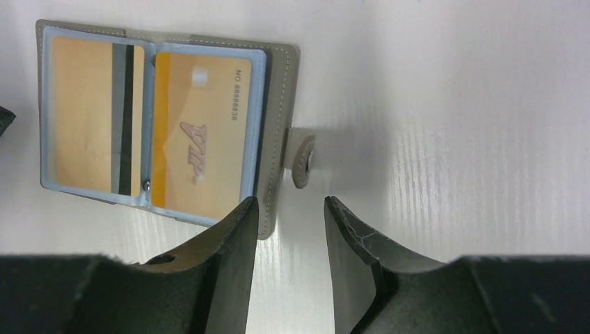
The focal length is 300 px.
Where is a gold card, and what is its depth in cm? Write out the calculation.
Position in the image: (202, 90)
Endpoints: (190, 214), (204, 56)
Size in the image = √((204 - 190)² + (214 - 56)²) = 159 px
Actual size ≈ 8.4 cm
Distance from the camera = focal length × actual size / size in the image = 300 × 8.4 / 159 = 15.8 cm
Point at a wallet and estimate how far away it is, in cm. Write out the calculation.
Position in the image: (166, 104)
Endpoints: (161, 213), (179, 34)
Size in the image = √((179 - 161)² + (213 - 34)²) = 180 px
Actual size ≈ 10.1 cm
Distance from the camera = focal length × actual size / size in the image = 300 × 10.1 / 180 = 16.8 cm
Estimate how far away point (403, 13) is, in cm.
13.9
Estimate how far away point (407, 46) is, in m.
0.14
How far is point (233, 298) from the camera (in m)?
0.08
